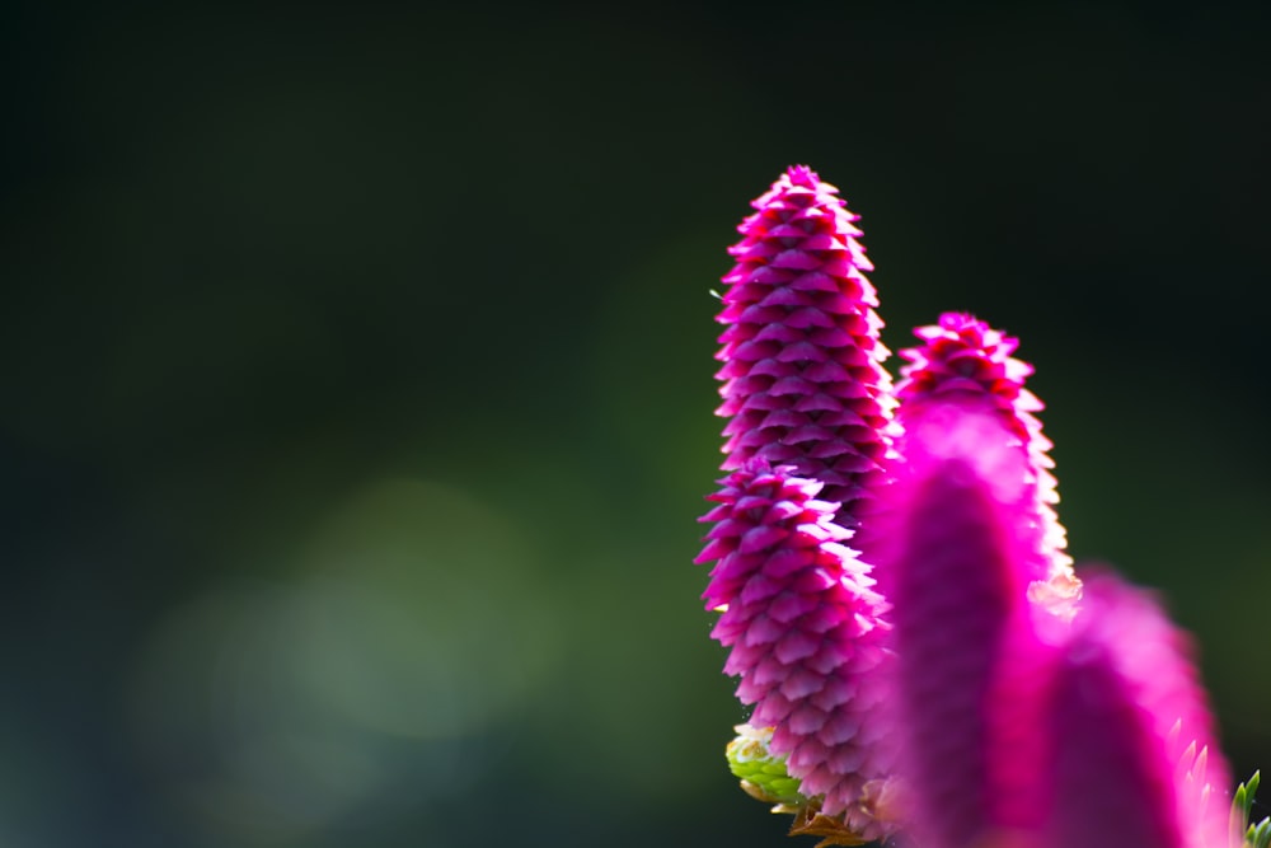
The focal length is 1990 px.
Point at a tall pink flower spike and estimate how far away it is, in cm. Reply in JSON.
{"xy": [805, 343], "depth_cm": 22.9}
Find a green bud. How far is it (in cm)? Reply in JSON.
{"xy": [761, 767], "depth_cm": 22.7}
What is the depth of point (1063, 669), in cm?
13.4
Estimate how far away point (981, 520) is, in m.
0.143
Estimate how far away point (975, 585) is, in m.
0.141
